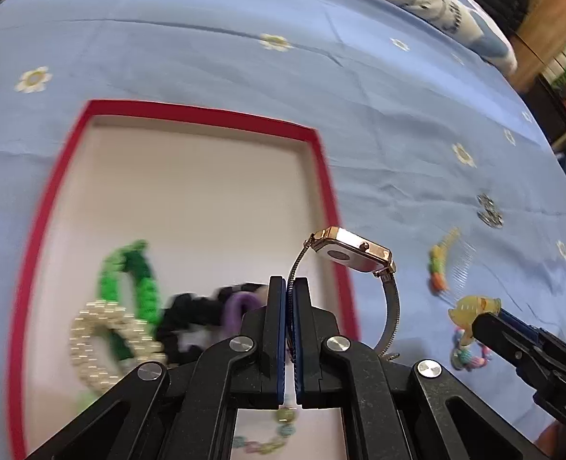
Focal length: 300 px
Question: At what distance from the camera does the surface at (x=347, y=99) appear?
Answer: 33.8 centimetres

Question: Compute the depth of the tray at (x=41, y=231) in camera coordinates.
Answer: 14.8 centimetres

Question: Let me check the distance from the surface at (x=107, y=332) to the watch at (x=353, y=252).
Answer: 14.9 centimetres

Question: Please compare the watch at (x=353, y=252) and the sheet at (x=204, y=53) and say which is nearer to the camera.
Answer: The watch

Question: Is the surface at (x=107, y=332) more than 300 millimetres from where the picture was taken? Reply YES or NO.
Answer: NO

